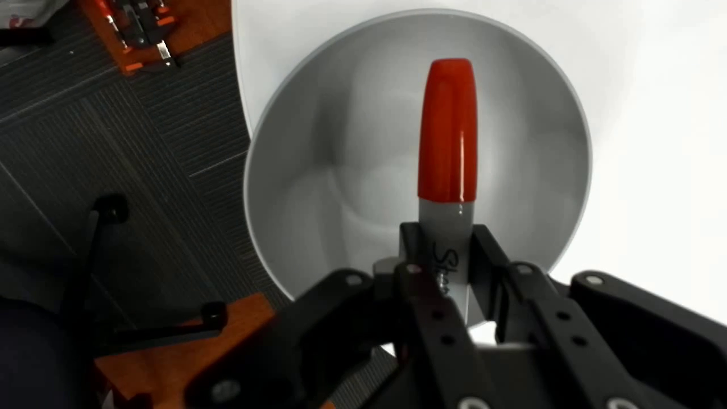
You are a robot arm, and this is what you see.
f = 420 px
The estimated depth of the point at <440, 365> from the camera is 3.1 inches.
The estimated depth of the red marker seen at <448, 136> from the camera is 5.8 inches.
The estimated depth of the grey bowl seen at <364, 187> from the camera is 10.6 inches.
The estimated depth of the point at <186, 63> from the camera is 36.4 inches.
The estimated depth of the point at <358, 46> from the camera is 7.6 inches.
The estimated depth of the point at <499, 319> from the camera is 5.2 inches.
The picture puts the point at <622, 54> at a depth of 10.2 inches.
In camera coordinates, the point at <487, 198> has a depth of 10.8 inches.
